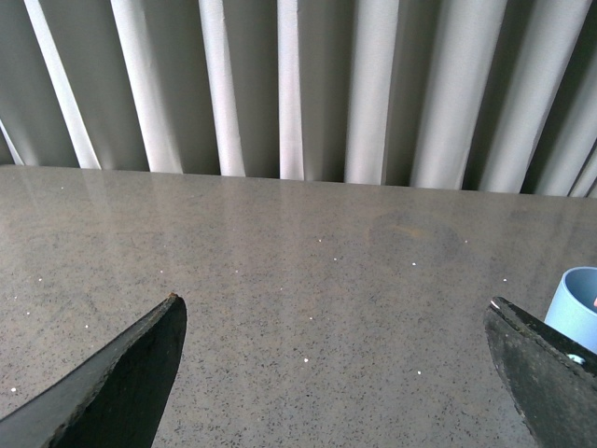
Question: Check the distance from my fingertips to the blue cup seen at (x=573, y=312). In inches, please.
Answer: 12.2 in.

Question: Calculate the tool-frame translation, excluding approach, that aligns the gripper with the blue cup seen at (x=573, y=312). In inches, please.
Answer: 8.8 in right; 5.8 in down.

